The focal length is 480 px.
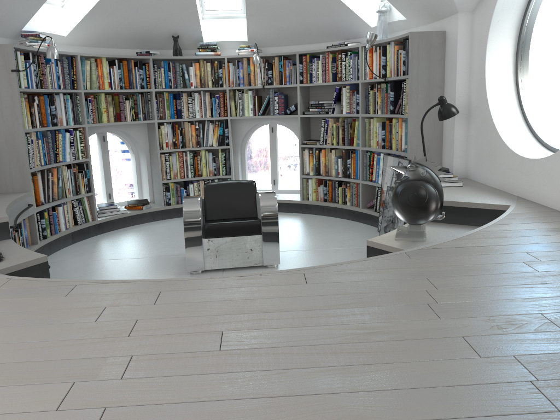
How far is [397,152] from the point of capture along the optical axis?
5.01 metres

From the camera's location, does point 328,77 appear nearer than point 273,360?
No

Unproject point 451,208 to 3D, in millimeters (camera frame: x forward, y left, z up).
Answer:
(3580, -1266, -97)

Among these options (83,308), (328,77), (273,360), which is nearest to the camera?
(273,360)

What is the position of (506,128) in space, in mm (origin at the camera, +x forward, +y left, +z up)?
(3941, -1838, 546)

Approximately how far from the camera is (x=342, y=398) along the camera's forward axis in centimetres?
126

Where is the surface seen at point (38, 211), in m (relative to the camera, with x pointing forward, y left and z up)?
(4.75, 2.36, -0.16)

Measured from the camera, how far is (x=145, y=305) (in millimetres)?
1890

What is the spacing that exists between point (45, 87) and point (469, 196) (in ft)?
13.7

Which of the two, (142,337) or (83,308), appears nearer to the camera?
(142,337)

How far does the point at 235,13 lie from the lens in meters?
6.26

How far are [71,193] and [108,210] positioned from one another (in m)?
0.62

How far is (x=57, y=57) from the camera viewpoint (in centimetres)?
446

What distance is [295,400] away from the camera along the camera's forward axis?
1259 millimetres

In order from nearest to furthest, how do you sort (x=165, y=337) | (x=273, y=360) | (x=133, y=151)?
(x=273, y=360), (x=165, y=337), (x=133, y=151)

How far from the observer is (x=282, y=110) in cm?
622

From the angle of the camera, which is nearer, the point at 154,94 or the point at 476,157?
the point at 476,157

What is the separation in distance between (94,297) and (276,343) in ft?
2.85

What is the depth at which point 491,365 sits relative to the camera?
139 centimetres

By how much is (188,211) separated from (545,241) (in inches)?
107

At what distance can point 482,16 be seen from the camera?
13.4ft

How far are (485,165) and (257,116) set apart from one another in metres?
3.07

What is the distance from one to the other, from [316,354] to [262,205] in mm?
2787
